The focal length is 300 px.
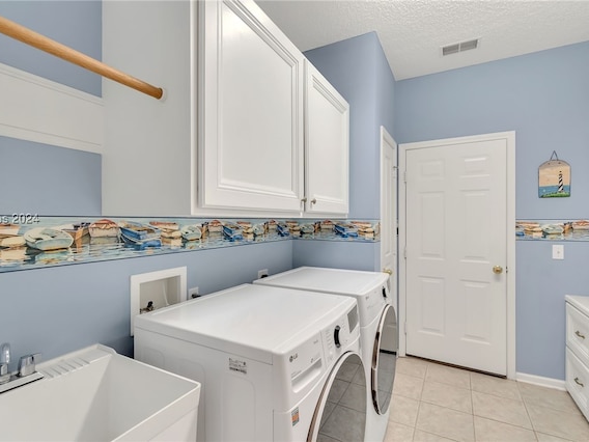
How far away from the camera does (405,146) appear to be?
9.77 feet

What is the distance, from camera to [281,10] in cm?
197

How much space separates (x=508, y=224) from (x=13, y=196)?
123 inches

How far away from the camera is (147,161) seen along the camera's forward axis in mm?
977

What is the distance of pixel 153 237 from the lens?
4.23ft

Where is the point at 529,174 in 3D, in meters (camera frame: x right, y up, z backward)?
(1.94, 0.38, -2.54)

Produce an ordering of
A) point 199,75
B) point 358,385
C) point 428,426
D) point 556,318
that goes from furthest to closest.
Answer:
point 556,318 → point 428,426 → point 358,385 → point 199,75

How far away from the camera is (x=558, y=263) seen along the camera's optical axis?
245 cm

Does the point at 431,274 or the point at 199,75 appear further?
the point at 431,274

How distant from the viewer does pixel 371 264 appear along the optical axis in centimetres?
219

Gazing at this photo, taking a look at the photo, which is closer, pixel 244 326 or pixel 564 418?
pixel 244 326

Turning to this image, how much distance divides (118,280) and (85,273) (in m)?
0.12

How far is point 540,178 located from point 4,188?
3.28 m

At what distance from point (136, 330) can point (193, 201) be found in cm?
58

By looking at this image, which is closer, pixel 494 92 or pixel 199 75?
pixel 199 75

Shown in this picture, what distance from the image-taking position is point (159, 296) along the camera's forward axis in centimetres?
134

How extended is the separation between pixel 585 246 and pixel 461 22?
1.92 metres

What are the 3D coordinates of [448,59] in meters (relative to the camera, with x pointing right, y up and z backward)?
(1.33, 1.39, -2.63)

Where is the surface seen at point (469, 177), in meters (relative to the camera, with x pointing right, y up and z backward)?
(1.55, 0.38, -2.72)

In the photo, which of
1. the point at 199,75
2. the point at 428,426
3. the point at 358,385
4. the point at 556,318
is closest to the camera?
the point at 199,75

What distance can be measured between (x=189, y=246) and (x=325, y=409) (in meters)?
0.92

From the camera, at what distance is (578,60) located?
7.91 feet

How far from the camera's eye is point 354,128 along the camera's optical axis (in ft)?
7.46
